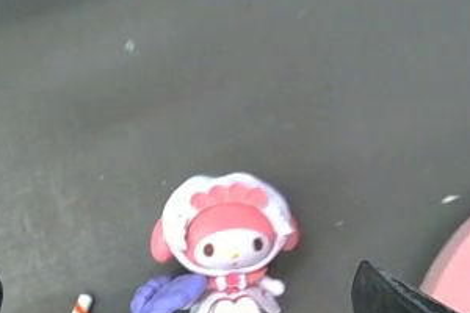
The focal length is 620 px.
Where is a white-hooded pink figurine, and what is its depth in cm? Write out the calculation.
Position in the image: (224, 226)
Endpoints: (151, 250), (281, 250)
Size in pixels = 281 - 151 = 130 px
True size: about 5.2 cm
Distance = focal length * true size / size in pixels = 620 * 5.2 / 130 = 24.8 cm
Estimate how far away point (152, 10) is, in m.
0.276
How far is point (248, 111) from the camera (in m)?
0.277
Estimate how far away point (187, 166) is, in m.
0.276
